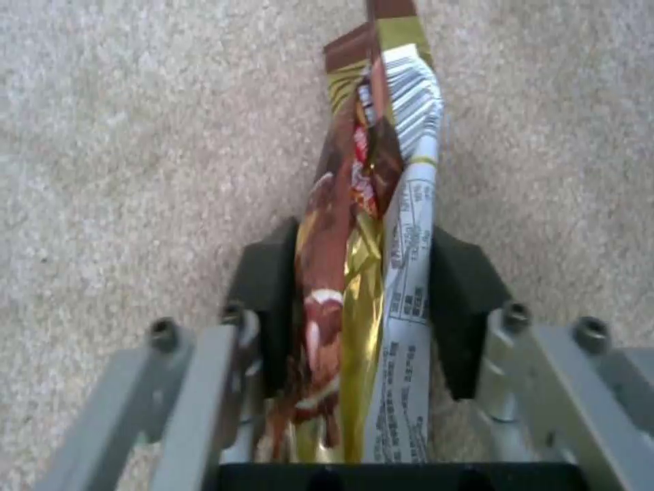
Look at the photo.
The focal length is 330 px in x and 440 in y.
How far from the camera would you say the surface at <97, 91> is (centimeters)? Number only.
14.7

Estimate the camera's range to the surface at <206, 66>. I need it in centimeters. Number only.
14.8

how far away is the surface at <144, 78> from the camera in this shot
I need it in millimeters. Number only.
148

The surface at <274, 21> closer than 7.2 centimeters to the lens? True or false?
false

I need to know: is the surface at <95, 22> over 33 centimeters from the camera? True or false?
false

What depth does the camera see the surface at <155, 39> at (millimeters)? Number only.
153

